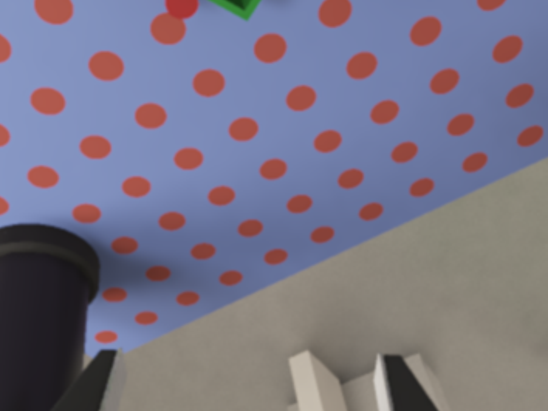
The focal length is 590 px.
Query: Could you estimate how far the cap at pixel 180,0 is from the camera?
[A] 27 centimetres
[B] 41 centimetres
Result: [A]
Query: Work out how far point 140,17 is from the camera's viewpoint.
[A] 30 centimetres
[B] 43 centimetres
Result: [A]
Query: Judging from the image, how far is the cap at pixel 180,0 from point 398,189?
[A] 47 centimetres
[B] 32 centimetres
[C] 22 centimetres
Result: [C]
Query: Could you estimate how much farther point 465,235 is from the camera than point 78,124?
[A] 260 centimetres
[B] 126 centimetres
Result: [B]
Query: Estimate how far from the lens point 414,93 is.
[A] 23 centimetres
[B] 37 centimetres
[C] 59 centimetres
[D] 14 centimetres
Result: [B]
